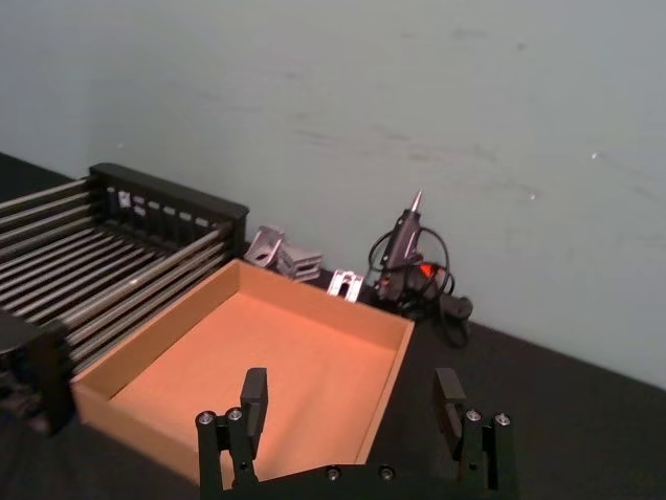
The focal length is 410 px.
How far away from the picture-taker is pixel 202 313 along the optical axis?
1.337ft

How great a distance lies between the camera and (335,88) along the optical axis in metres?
0.450

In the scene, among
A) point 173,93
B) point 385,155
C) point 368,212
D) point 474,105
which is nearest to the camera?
point 474,105

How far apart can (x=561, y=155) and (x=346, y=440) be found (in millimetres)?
320

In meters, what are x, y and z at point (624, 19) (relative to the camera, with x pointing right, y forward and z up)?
(0.236, 0.331, 0.186)

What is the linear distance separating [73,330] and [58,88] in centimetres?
50.3

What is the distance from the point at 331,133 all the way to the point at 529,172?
0.214 metres

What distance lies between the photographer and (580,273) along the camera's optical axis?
0.417 meters

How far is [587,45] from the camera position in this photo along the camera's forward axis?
34.7cm

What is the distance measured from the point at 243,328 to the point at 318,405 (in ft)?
0.381

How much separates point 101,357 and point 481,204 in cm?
37.4

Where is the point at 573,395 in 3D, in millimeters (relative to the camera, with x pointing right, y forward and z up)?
(232, 390, -141)

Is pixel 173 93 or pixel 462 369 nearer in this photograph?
pixel 462 369

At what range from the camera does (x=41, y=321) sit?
1.214 feet

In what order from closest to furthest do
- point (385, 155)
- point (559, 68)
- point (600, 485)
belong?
point (600, 485) < point (559, 68) < point (385, 155)

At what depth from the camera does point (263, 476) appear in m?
0.279

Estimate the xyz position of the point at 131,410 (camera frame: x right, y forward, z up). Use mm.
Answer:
(-154, 311, -122)

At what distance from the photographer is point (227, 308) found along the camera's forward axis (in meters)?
0.432

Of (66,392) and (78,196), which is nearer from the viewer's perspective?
(66,392)

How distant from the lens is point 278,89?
1.572ft

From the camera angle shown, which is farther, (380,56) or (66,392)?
(380,56)

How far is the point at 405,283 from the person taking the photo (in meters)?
0.432

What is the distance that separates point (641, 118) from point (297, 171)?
0.347m
